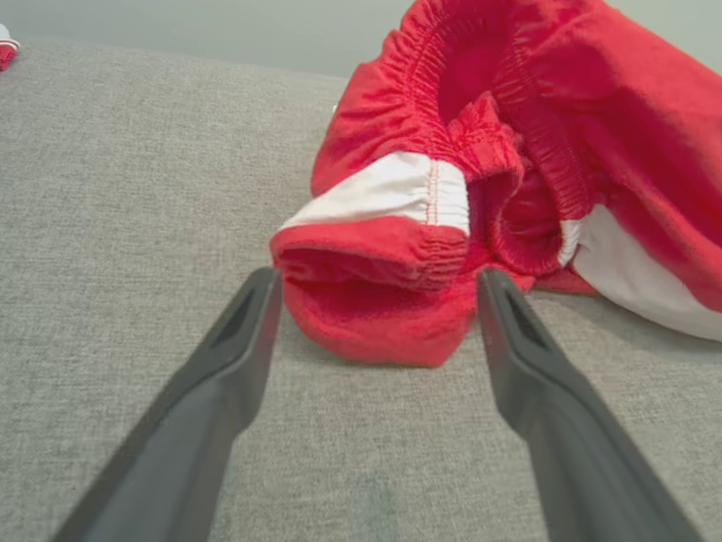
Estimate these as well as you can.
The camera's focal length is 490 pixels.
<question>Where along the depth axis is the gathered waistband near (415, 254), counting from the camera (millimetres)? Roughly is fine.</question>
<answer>154 mm, roughly.</answer>
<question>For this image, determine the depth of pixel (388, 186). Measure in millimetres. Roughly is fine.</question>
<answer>Maybe 161 mm.</answer>
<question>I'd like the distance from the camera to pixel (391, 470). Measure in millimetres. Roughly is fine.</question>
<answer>It's 154 mm away.</answer>
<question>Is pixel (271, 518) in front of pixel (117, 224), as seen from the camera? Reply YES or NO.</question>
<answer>YES</answer>
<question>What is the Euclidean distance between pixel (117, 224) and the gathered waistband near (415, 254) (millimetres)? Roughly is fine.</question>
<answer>About 125 mm, straight-line.</answer>
